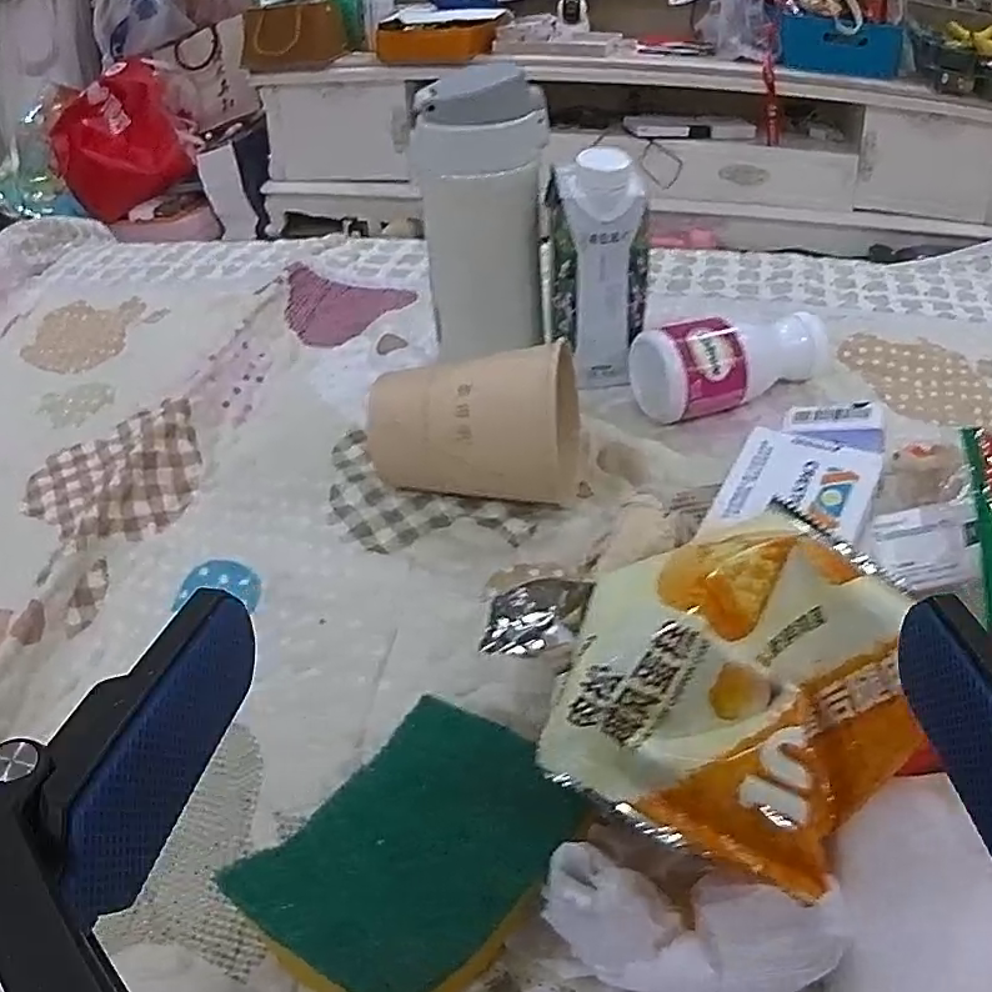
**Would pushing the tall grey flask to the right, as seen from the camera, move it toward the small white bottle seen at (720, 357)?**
Yes.

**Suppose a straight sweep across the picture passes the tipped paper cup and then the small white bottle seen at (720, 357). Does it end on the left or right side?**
Right.

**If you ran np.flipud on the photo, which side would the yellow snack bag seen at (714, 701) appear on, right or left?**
Right.

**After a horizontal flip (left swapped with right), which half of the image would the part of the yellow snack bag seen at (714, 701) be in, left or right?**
Left.

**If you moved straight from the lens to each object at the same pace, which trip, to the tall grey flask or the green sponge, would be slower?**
The tall grey flask.

